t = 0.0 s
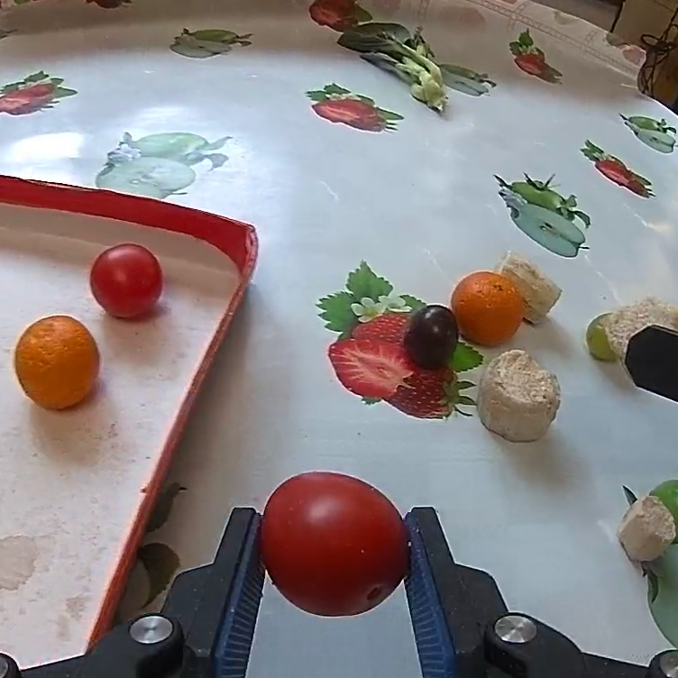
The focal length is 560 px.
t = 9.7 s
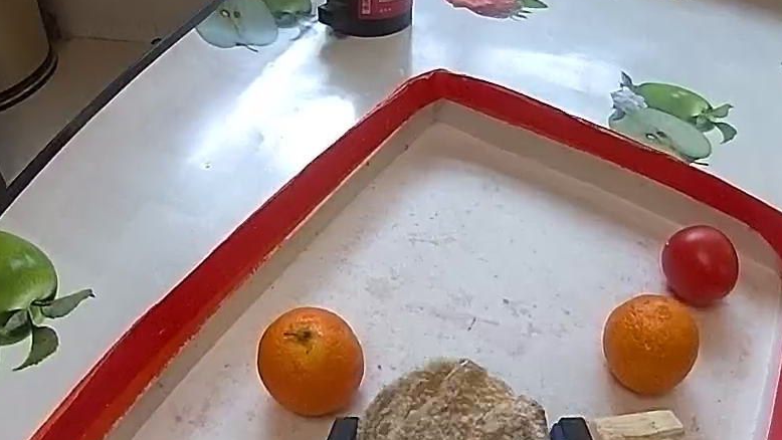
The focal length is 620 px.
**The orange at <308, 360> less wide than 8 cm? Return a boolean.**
true

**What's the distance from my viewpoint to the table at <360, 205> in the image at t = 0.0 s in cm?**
32.3 cm

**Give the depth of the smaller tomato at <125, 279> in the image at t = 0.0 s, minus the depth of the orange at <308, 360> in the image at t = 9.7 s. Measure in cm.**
3.2 cm

